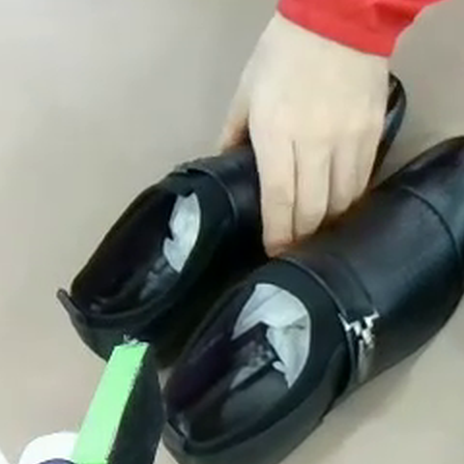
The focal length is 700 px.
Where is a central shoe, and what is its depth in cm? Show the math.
Position in the image: (188, 236)
Edges: (90, 348), (256, 169)
Size in the image = √((256 - 90)² + (348 - 169)²) = 244 px
Physical size ≈ 15.0 cm
Distance from the camera = focal length × physical size / size in the image = 700 × 15.0 / 244 = 43.0 cm
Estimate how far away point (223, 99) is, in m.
0.55
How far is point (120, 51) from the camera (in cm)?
60.2
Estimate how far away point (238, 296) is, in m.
0.38
